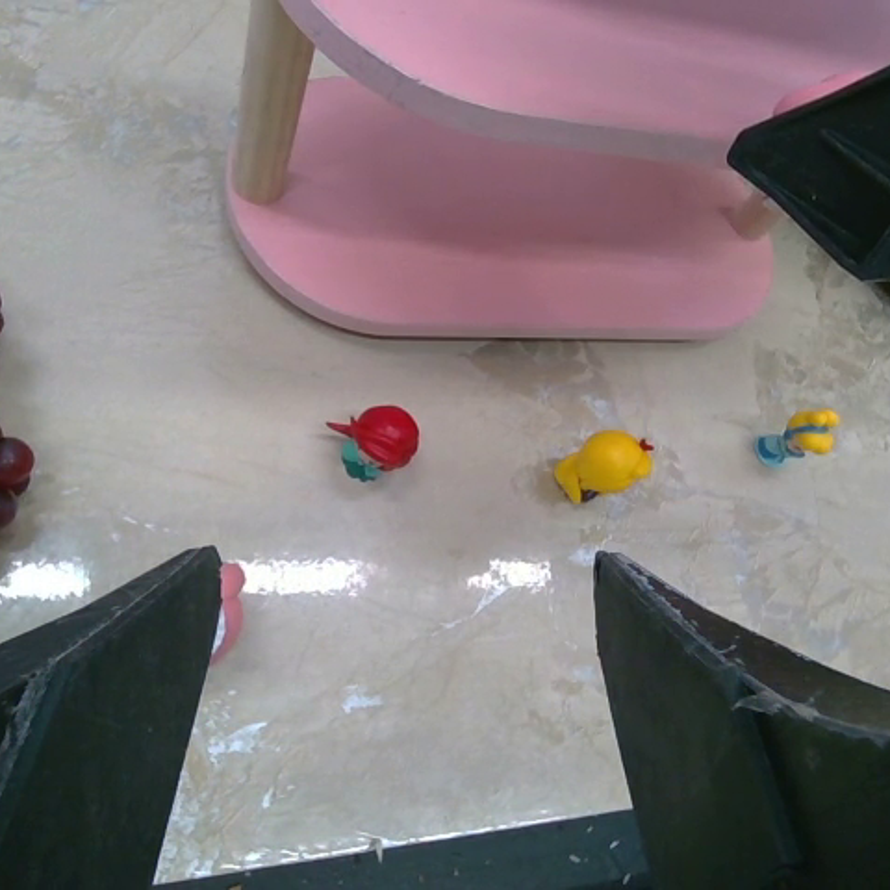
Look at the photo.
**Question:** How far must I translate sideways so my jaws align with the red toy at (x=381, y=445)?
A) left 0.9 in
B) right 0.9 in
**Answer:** A

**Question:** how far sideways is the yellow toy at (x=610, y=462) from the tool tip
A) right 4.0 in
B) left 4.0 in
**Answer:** A

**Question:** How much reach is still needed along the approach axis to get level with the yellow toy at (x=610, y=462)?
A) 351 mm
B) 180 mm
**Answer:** B

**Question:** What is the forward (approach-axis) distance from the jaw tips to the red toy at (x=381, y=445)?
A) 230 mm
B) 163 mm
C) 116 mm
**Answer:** B

